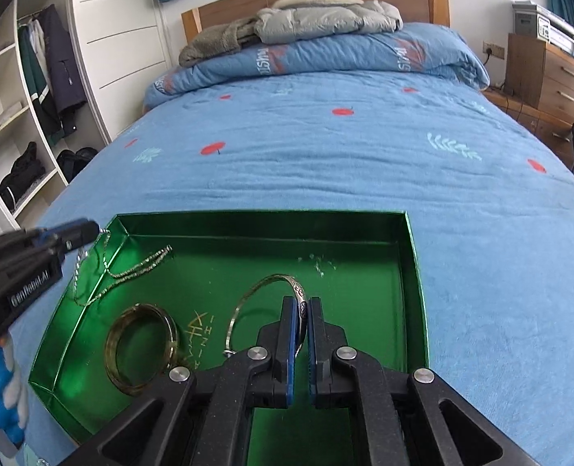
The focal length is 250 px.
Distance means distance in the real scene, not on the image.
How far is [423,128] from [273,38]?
0.765 meters

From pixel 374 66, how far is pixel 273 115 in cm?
60.1

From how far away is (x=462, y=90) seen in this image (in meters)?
0.593

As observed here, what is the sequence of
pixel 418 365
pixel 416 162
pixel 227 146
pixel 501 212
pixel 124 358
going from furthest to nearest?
pixel 227 146 → pixel 416 162 → pixel 501 212 → pixel 124 358 → pixel 418 365

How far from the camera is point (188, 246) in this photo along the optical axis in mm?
227

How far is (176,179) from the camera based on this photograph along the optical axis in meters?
0.335

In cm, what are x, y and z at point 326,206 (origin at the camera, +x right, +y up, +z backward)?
(3.9, 2.6, -24.6)

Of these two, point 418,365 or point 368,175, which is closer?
point 418,365

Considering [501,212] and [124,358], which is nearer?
[124,358]

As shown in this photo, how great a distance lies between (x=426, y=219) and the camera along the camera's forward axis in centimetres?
21.1

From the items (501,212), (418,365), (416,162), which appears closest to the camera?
(418,365)

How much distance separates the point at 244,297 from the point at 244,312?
0.038 ft

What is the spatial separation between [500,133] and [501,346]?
473mm

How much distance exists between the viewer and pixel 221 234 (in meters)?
0.224

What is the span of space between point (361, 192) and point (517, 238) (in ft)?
0.584

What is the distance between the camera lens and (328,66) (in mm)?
789

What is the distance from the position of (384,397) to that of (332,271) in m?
0.135

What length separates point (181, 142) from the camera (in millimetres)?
452

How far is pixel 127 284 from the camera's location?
0.206m

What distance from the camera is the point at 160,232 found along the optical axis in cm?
24.2

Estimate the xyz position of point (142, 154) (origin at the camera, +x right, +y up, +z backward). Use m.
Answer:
(-0.317, 0.171, -0.465)

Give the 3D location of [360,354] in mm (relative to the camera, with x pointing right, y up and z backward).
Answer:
(23, -39, -71)

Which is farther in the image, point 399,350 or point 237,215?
point 237,215
